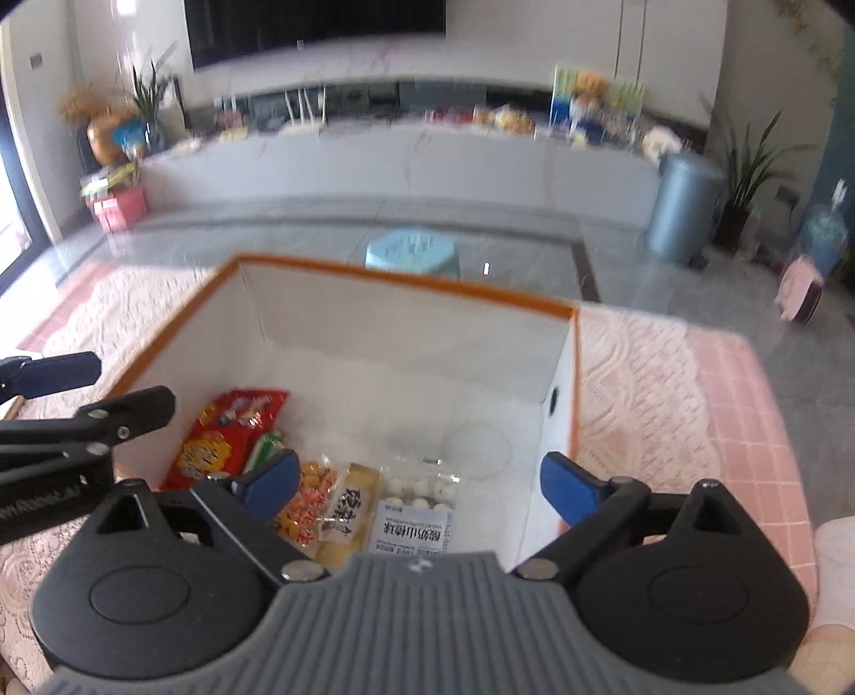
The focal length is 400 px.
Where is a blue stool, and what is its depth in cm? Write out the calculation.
Position in the image: (411, 251)
Endpoints: (367, 245), (458, 256)
Apparent size = √((458 − 367)² + (256 − 245)²) = 92 px
Physical size ≈ 23.9 cm
Distance from the camera = focal length × physical size ÷ apparent size = 400 × 23.9 ÷ 92 = 103.9 cm
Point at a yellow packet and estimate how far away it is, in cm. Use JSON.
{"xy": [344, 512], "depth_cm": 26.8}
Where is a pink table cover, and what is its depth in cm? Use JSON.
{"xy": [743, 407], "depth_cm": 33.3}
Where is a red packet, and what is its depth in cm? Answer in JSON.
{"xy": [227, 434], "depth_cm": 28.9}
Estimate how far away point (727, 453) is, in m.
0.30
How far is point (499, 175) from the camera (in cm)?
139.5
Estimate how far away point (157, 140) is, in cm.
149.3
